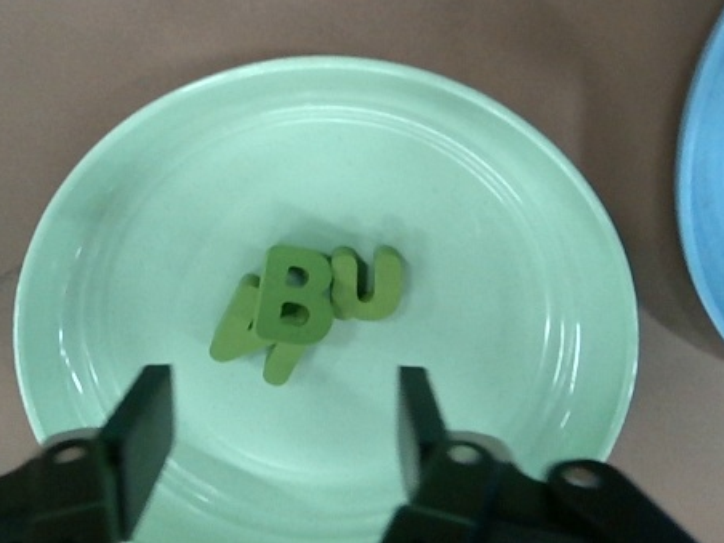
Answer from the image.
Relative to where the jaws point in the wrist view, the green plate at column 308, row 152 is 6.9 cm up.
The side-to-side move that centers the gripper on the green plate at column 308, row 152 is 0.6 cm to the right.
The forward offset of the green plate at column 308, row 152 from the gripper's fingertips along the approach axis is 4.0 cm.
